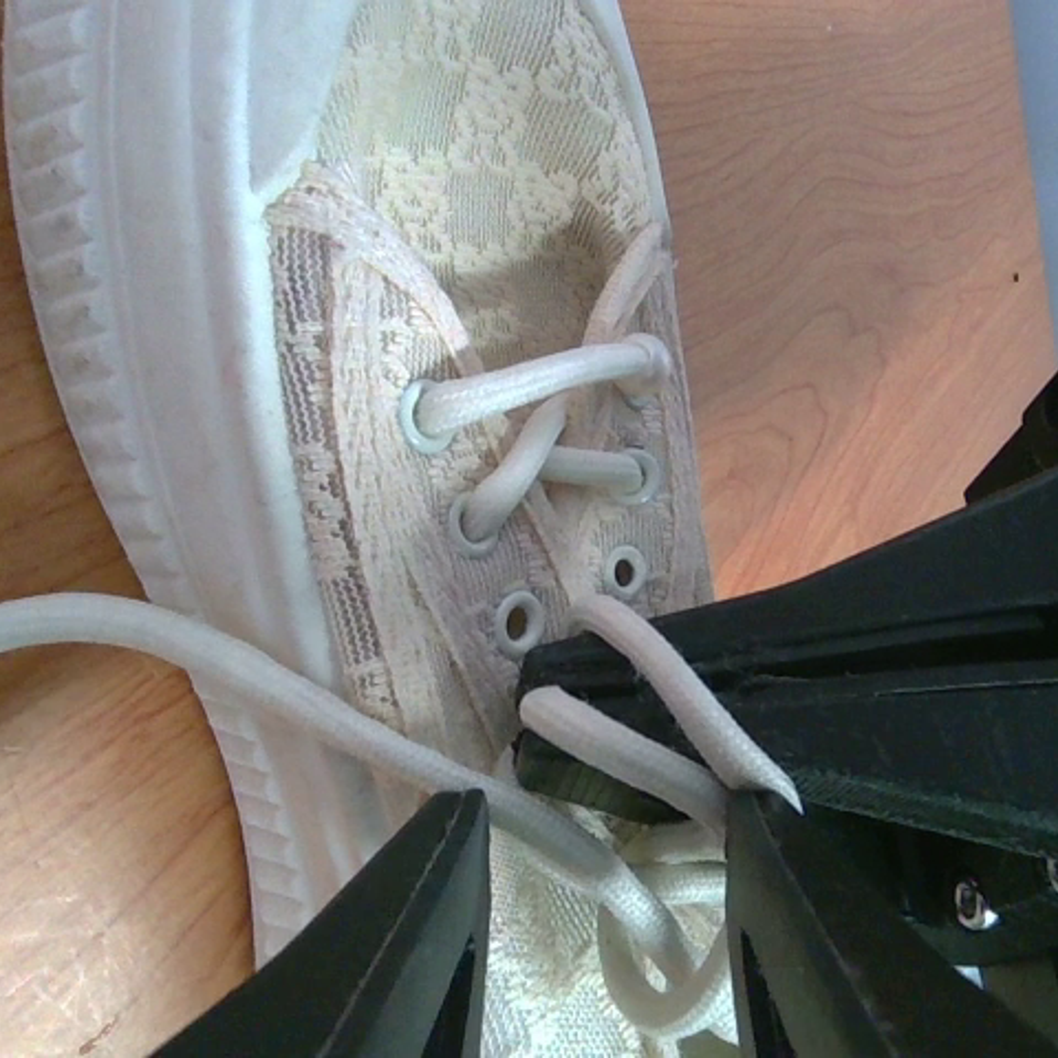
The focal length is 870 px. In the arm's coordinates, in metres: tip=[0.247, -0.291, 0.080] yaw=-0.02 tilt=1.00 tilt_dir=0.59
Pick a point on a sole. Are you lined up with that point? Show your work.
Sole: pixel (144, 181)
Spot straight below the gripper: (537, 827)
Offset right in the picture ≈ -0.038 m
Offset up in the picture ≈ 0.072 m
Picture right, in the arm's axes = (cos(yaw), sin(yaw)) = (cos(-0.02), sin(-0.02)) = (1.000, -0.020)
Picture up, in the arm's axes = (-sin(yaw), cos(yaw)) = (0.020, 1.000)
Move = offset right × picture right + offset up × picture up = -0.038 × (1.000, -0.020) + 0.072 × (0.020, 1.000) = (-0.037, 0.073) m
New position = tip + move = (0.247, -0.291) + (-0.037, 0.073) = (0.210, -0.218) m
Length of the move = √((-0.037)² + 0.073²) = 0.082 m
Lined up (within 0.02 m)? 0.082 ≥ 0.02, so no
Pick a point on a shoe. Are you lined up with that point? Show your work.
Shoe: pixel (344, 241)
Spot straight below the gripper: (537, 827)
Offset right in the picture ≈ -0.023 m
Offset up in the picture ≈ 0.067 m
Picture right, in the arm's axes = (cos(yaw), sin(yaw)) = (cos(-0.02), sin(-0.02)) = (1.000, -0.020)
Picture up, in the arm's axes = (-sin(yaw), cos(yaw)) = (0.020, 1.000)
Move = offset right × picture right + offset up × picture up = -0.023 × (1.000, -0.020) + 0.067 × (0.020, 1.000) = (-0.022, 0.067) m
New position = tip + move = (0.247, -0.291) + (-0.022, 0.067) = (0.225, -0.224) m
Length of the move = √((-0.022)² + 0.067²) = 0.071 m
Lined up (within 0.02 m)? 0.071 ≥ 0.02, so no
